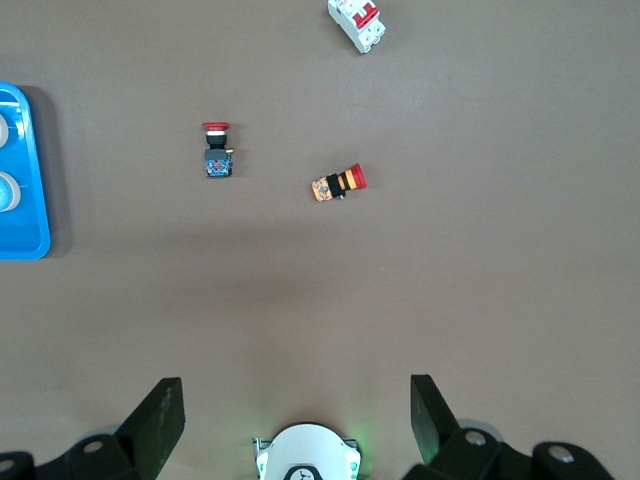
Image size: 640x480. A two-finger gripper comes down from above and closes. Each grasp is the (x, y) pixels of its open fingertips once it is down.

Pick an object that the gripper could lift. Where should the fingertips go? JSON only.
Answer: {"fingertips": [[202, 149], [241, 149]]}

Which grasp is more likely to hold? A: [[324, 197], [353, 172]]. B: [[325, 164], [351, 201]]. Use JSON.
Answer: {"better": "B", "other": "too_narrow"}

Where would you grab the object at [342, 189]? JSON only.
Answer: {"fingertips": [[332, 166], [345, 202]]}

